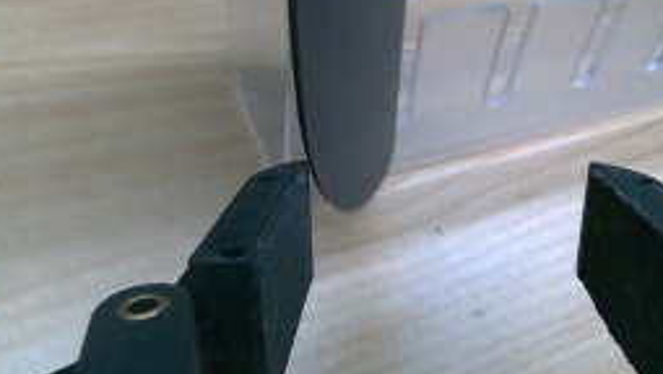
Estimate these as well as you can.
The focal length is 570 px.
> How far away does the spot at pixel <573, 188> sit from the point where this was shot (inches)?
10.9 in
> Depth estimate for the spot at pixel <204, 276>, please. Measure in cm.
7.6 cm
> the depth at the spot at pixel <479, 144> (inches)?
11.0 in
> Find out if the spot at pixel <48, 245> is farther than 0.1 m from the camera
yes
